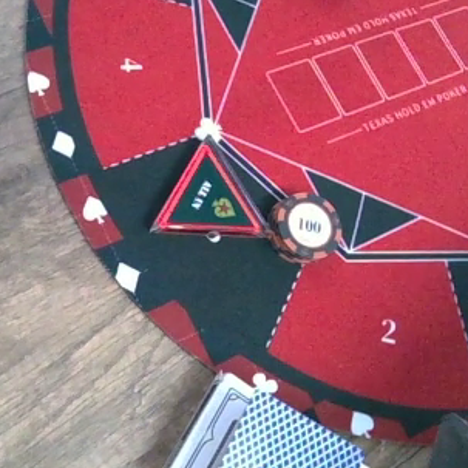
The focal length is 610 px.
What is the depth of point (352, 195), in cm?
37.5
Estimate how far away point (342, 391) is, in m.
0.34
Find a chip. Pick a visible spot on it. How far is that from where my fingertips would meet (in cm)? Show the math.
Where the fingertips would meet: pixel (152, 457), depth ≈ 9.5 cm
Chip: pixel (305, 220), depth ≈ 34.7 cm
Forward = object depth - fingertip depth = 34.7 - 9.5 = 25.2 cm
Right of the fingertips ≈ 8.9 cm
Down from the fingertips ≈ -4.4 cm
Distance = sqrt(forward^2 + right^2 + down^2) = sqrt(25.2^2 + 8.9^2 + (-4.4)^2) = 27.1 cm
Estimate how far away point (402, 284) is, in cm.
36.3
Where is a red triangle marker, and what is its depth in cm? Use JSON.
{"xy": [209, 200], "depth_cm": 34.8}
